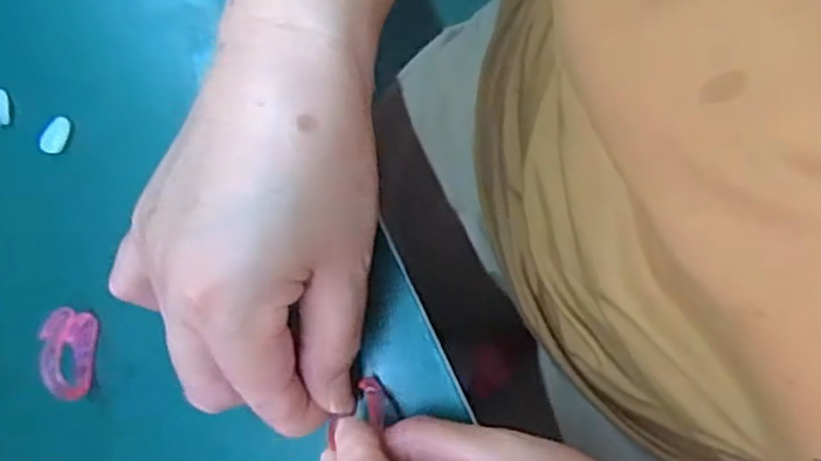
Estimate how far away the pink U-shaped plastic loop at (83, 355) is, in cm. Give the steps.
Endpoints: (72, 308), (61, 399)
Physical size ~ 3.7 cm
Size in pixels = sqrt((72 - 61)**2 + (399 - 308)**2) = 92 px
Focal length ~ 720 px
Distance from the camera = focal length * physical size / size in pixels = 720 * 3.7 / 92 = 29.0 cm
